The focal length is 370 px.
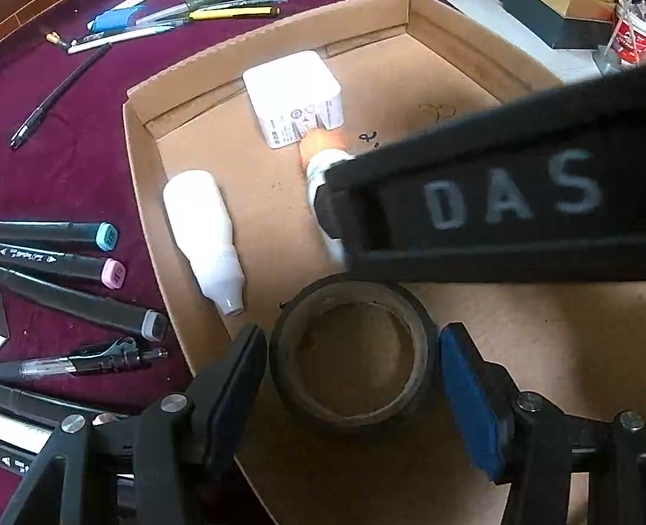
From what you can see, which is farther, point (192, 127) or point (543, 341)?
point (192, 127)

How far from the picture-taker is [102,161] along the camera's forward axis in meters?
0.207

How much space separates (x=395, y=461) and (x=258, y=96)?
179 mm

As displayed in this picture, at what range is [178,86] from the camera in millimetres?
186

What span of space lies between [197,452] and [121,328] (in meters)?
0.100

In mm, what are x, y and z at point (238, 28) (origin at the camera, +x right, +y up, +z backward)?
(-77, 199, -265)

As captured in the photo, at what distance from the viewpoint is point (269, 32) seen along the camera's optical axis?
0.610ft

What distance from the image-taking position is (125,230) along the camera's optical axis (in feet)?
0.595

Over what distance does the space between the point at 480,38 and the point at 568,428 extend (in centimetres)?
21.1

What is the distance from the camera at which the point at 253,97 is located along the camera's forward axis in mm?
175

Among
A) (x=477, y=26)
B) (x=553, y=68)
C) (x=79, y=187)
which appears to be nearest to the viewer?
(x=477, y=26)

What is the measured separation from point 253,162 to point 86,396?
149mm

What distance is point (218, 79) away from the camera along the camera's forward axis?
19.5 centimetres

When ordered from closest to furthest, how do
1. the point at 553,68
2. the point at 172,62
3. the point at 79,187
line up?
the point at 79,187 < the point at 172,62 < the point at 553,68

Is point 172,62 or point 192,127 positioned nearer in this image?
point 192,127

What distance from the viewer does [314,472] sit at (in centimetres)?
12.1

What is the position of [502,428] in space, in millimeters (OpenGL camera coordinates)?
(38, -37, -67)

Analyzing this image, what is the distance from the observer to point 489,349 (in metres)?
0.133

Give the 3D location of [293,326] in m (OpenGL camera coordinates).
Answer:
(-0.010, -0.023, -0.128)

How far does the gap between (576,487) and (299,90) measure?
0.226 metres

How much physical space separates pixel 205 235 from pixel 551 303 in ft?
0.495

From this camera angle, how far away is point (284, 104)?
6.68 inches

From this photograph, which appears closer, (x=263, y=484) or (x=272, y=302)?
(x=263, y=484)
